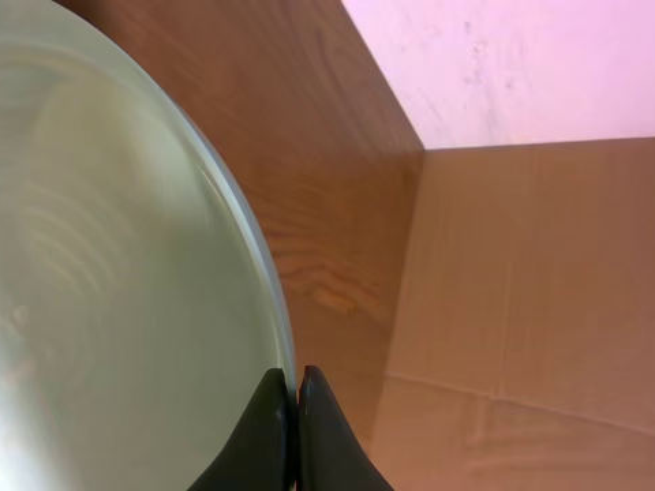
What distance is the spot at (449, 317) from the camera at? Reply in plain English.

The z-distance from the camera to the spot at (449, 317) is 73.2 centimeters.

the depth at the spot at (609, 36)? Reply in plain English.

By my estimate, the spot at (609, 36) is 55.5 centimeters from the camera.

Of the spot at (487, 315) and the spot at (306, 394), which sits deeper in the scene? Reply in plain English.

Of the spot at (487, 315) and the spot at (306, 394), the more distant from the viewpoint is the spot at (487, 315).

